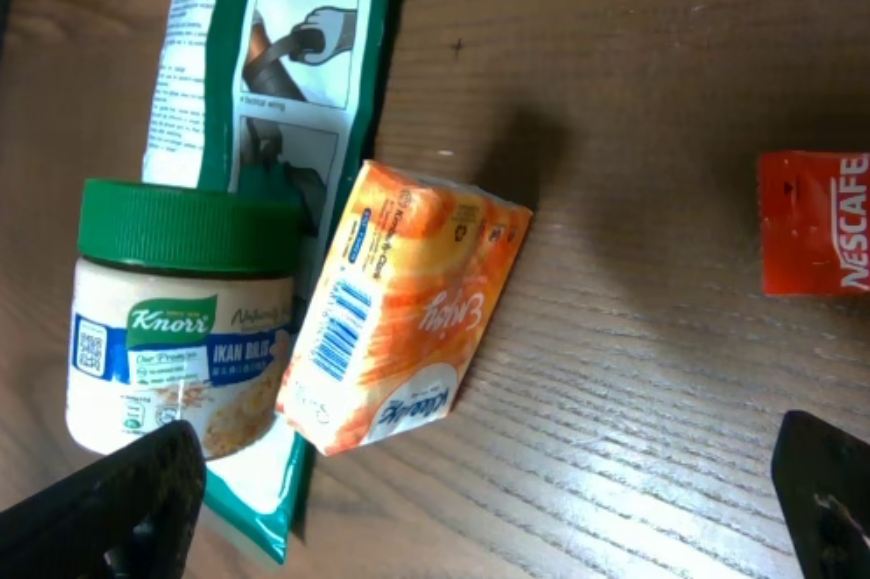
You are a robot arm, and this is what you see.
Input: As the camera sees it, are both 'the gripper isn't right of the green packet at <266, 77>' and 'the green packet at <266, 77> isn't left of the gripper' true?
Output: No.
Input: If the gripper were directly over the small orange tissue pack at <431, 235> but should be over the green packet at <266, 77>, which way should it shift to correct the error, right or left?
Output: Left.
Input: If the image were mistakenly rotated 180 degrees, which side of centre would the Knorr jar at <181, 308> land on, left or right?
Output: Right.
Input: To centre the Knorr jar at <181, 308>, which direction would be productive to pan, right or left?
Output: Left.
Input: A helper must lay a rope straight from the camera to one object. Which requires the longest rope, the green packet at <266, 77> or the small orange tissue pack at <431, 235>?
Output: The green packet.
